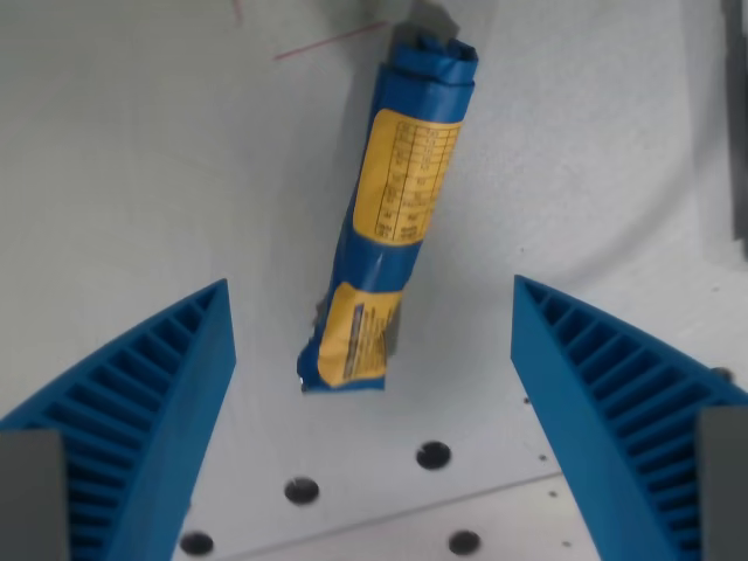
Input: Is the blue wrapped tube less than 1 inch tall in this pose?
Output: no
